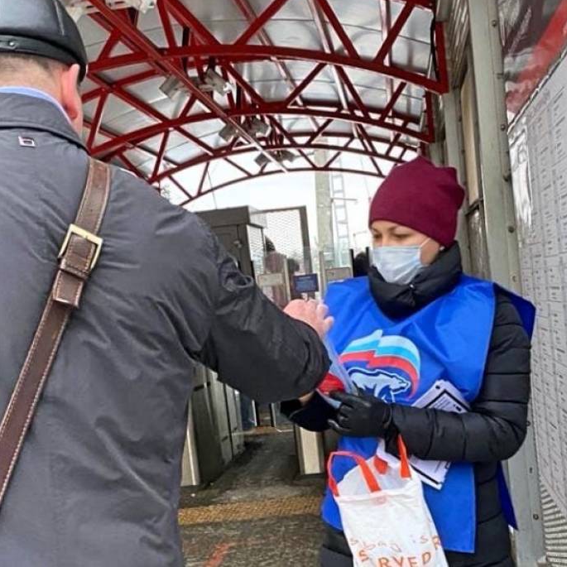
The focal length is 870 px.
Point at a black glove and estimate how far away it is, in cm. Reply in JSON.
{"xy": [361, 415], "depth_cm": 150.8}
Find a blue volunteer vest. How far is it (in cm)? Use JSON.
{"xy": [415, 373], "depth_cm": 160.8}
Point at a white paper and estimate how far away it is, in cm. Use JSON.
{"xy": [434, 402], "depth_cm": 158.8}
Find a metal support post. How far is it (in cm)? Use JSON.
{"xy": [494, 132], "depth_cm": 231.5}
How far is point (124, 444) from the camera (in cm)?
119.5
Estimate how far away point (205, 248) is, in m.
1.279
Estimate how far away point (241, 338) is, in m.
1.321
